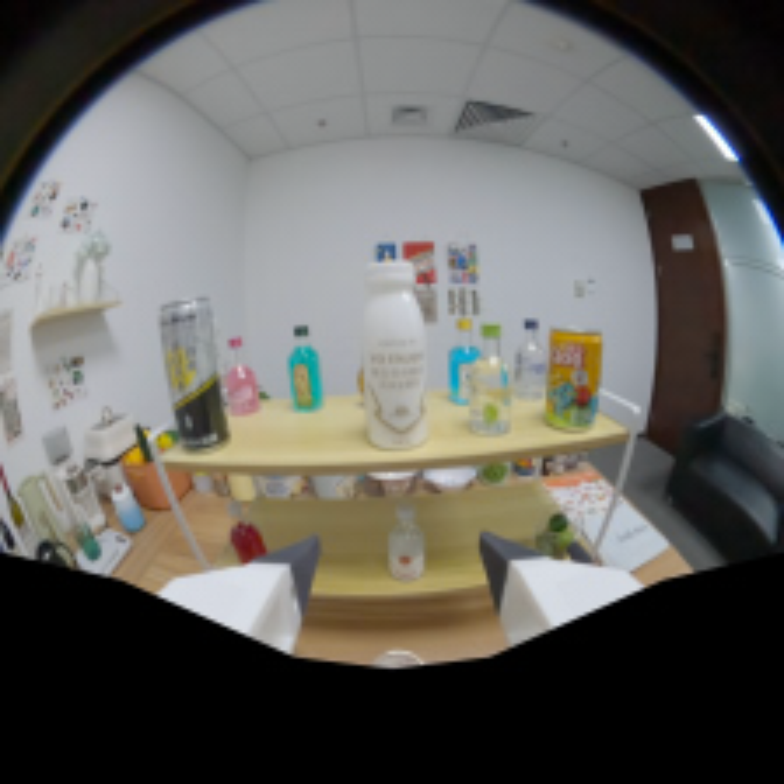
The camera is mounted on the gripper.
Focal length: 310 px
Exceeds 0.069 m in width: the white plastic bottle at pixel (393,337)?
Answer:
Nope.
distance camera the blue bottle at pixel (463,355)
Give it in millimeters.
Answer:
Roughly 339 mm.
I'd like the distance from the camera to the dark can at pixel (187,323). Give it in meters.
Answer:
Around 0.22 m.
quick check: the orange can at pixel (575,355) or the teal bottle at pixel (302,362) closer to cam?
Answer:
The orange can is closest.
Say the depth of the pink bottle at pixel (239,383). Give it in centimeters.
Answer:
Somewhere near 35 cm.
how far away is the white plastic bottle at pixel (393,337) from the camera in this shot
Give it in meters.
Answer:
Approximately 0.22 m.
